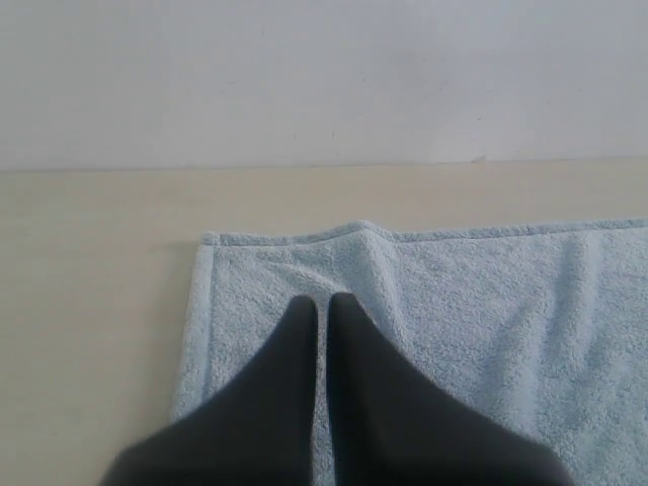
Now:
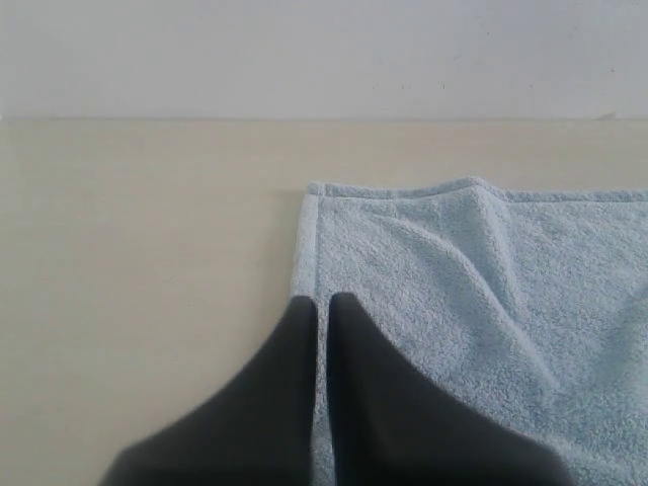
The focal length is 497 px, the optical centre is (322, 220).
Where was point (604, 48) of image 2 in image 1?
[471, 99]
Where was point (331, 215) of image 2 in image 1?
[226, 265]
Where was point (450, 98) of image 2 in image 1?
[340, 146]
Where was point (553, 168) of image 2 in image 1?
[434, 209]
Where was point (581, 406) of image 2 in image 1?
hidden
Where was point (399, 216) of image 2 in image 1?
[294, 262]
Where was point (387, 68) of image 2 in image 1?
[279, 118]
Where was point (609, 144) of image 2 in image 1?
[480, 184]
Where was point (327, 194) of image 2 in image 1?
[222, 244]
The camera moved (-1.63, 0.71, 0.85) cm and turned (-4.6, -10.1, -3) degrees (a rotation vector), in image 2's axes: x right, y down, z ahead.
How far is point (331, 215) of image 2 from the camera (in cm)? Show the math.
Same point in image 1: (226, 265)
Lens distortion: small
Without the rotation = (226, 265) rotated by (4.6, 10.1, 3) degrees = (314, 222)
Parallax in x = 314 - 331 = -17 px
Pixels from centre = 314 - 322 = -8 px
Depth = (focal length × move right - pixels from centre × move ahead) / parallax = (497 × (-1.63) - (-8) × 0.85) / (-17) = (-810.11 - (-6.8)) / (-17) = -803.31 / (-17) = 47.3 cm
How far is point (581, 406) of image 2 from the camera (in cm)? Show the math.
Same point in image 1: hidden, so can't triangulate
Estimated depth ≈ 29.9 cm
